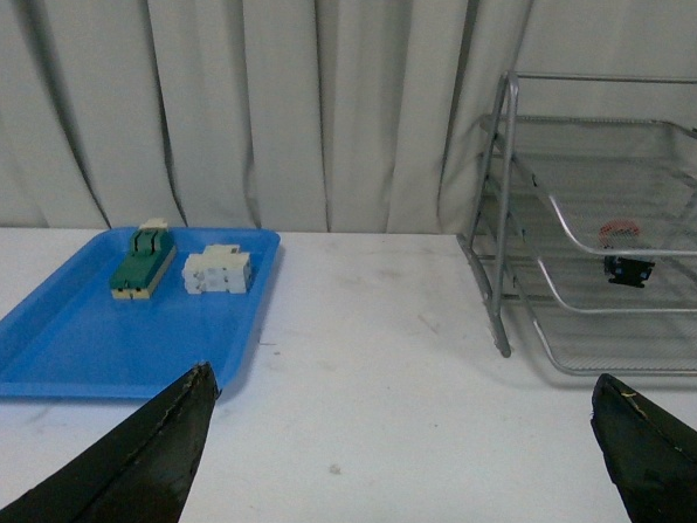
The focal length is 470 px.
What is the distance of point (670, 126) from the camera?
2.022 ft

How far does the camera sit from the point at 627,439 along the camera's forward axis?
85 mm

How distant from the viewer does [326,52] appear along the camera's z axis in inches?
23.14

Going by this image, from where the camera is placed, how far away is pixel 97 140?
65.2 centimetres

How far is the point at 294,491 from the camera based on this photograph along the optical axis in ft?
1.164

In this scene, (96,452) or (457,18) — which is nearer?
(96,452)

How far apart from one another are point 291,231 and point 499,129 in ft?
1.104

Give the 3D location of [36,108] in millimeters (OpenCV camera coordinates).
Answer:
(-414, -203, 624)

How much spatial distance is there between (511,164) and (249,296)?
32.3cm

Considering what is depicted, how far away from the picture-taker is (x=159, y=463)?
0.077 metres

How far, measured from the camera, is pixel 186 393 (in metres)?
0.086

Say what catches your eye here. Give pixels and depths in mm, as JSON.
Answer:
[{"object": "white block", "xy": [216, 272], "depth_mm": 573}, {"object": "green-topped block", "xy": [142, 262], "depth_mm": 594}, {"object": "blue tray", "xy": [63, 334], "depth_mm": 517}]

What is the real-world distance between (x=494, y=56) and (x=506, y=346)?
361 mm

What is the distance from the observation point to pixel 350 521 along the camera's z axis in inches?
13.24

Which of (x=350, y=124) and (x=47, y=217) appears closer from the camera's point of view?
(x=350, y=124)

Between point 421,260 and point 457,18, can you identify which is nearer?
point 457,18

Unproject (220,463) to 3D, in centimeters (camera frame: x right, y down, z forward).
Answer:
(-10.4, 16.4, 37.5)

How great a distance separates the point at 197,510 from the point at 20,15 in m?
0.602
